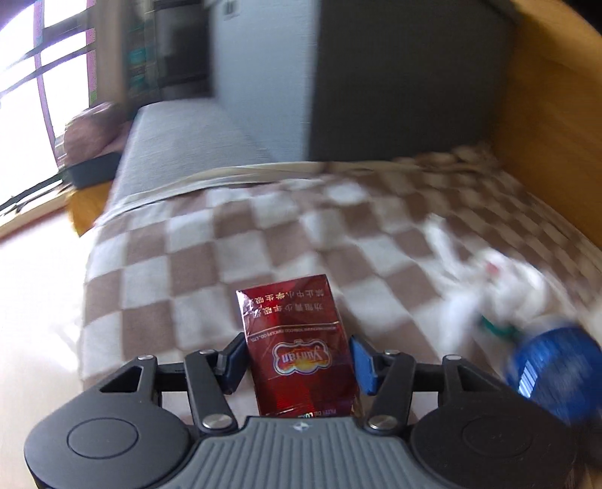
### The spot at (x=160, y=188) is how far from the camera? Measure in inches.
about 10.2 inches

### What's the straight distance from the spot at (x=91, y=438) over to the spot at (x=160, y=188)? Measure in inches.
about 10.7 inches

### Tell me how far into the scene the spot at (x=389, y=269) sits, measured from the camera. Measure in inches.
about 8.5 inches

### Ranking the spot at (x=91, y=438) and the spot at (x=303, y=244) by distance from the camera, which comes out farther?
the spot at (x=303, y=244)

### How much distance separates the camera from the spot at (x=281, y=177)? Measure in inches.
about 10.9 inches

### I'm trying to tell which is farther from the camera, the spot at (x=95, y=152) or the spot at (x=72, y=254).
the spot at (x=72, y=254)

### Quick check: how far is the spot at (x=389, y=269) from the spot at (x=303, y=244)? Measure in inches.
about 2.8 inches

